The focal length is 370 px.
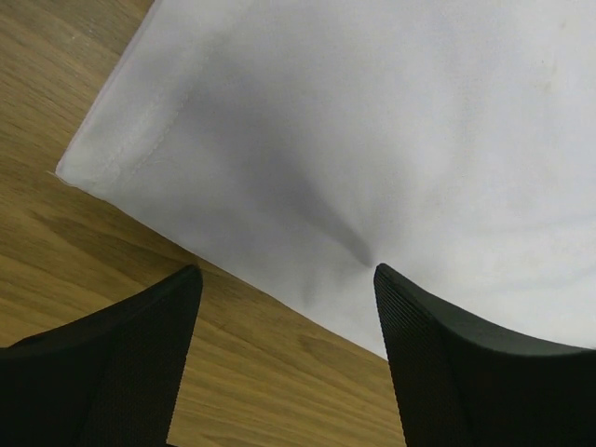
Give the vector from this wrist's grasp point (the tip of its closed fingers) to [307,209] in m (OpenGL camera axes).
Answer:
(0.009, 0.026, 0.005)

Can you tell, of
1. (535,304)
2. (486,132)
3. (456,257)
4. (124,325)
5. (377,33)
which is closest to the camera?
(124,325)

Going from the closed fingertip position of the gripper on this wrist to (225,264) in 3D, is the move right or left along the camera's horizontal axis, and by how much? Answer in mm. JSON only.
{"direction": "left", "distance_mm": 25}

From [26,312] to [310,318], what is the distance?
12.2cm

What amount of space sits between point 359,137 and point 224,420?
0.572ft

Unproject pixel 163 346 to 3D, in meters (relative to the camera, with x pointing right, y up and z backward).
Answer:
(-0.042, -0.036, -0.110)

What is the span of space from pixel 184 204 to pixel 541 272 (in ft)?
0.567

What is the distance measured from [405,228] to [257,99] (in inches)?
3.18

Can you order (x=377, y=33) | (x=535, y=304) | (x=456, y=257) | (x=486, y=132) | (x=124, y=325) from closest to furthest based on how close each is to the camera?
(x=124, y=325) → (x=377, y=33) → (x=486, y=132) → (x=456, y=257) → (x=535, y=304)

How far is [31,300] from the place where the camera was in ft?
0.484

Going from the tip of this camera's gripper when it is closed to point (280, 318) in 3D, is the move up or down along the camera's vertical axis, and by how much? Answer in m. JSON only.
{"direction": "down", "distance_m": 0.024}

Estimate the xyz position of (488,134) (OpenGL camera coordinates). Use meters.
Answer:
(0.072, 0.036, -0.138)

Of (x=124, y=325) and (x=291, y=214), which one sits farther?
(x=291, y=214)

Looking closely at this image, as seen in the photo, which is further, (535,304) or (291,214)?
(535,304)

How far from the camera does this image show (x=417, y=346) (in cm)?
9.6

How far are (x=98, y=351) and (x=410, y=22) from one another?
12.5 cm

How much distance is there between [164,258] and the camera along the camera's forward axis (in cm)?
14.6

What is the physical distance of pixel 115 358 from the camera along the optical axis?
8.3cm

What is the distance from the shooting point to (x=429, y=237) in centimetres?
15.9

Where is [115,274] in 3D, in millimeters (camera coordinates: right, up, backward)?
(-75, -19, -146)

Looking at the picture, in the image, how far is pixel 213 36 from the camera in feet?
0.356

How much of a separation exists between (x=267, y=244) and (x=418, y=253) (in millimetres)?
68

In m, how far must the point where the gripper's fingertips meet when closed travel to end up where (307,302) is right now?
0.027

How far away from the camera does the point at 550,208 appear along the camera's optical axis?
0.160m

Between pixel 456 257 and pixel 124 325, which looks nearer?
pixel 124 325

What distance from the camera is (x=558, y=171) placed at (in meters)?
0.151

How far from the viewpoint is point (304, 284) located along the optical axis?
16.3 centimetres
